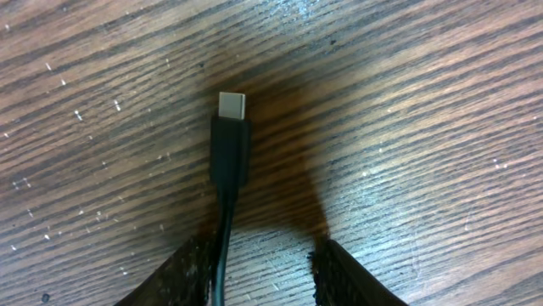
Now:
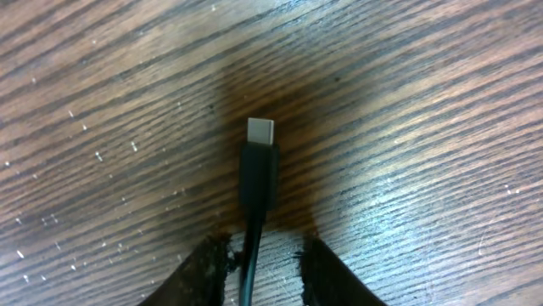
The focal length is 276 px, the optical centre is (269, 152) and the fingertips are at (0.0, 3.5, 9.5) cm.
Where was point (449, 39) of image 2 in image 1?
[447, 5]
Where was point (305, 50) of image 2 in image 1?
[301, 9]
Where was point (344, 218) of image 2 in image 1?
[333, 189]
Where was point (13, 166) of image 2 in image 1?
out of view
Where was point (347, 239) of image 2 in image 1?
[336, 211]
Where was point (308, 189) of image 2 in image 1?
[299, 156]
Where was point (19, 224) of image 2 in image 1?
out of view
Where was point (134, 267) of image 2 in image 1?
[113, 237]
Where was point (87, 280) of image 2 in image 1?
[62, 250]
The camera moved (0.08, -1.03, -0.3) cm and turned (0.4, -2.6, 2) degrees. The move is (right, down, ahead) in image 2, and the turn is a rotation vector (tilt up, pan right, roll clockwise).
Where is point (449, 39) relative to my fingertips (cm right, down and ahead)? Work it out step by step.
Match in image 1: (447, 5)
Lens distortion: small
Corrected for the turn = (447, 5) rotated by (-0.4, 2.6, -2) degrees = (459, -3)
Parallax in y = -3 - 39 = -42 px
Pixels from centre = -3 - 152 = -155 px
Depth = (focal length × move down - pixels from centre × move ahead) / parallax = (276 × (-1.03) - (-155) × (-0.3)) / (-42) = (-284.28 - 46.5) / (-42) = -330.78 / (-42) = 7.9 cm
Right of the camera = (x - centre x) × depth / focal length = (449 - 269) × 7.9 / 276 = 5.2 cm
Down from the camera = (y - centre y) × depth / focal length = (39 - 152) × 7.9 / 276 = -3.2 cm
Offset = (right, down, depth) - fingertips = (5.2, -3.2, 7.9) - (0.0, 3.5, 9.5) = (5.2, -6.7, -1.6) cm
Would the fingertips close on that exact spot? no
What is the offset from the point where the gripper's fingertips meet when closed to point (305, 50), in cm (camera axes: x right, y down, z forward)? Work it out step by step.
Match in image 1: (301, 9)
Lens distortion: small
Corrected for the turn = (301, 9) rotated by (-0.4, 2.6, -2) degrees = (309, 9)
Parallax in y = 9 - 50 = -41 px
Pixels from centre = 9 - 152 = -143 px
Depth = (focal length × move down - pixels from centre × move ahead) / parallax = (276 × (-1.03) - (-143) × (-0.3)) / (-41) = (-284.28 - 42.9) / (-41) = -327.18 / (-41) = 8.0 cm
Right of the camera = (x - centre x) × depth / focal length = (305 - 269) × 8.0 / 276 = 1.0 cm
Down from the camera = (y - centre y) × depth / focal length = (50 - 152) × 8.0 / 276 = -3.0 cm
Offset = (right, down, depth) - fingertips = (1.0, -3.0, 8.0) - (0.0, 3.5, 9.5) = (1.0, -6.5, -1.5) cm
Would the fingertips close on that exact spot? no
